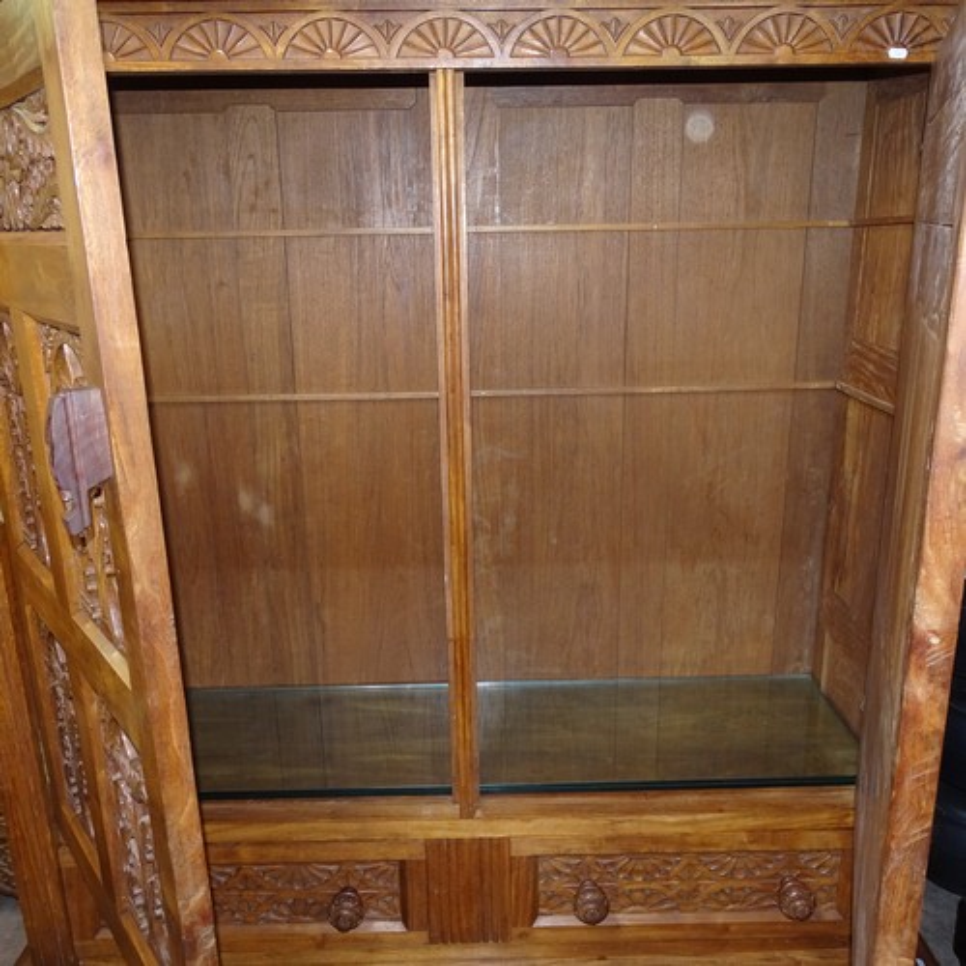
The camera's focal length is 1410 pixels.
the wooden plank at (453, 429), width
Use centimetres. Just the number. 4.7
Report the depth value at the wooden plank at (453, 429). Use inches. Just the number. 90.3
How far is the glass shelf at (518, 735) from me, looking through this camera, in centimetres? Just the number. 263.4
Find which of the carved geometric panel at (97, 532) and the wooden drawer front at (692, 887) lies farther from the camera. wooden drawer front
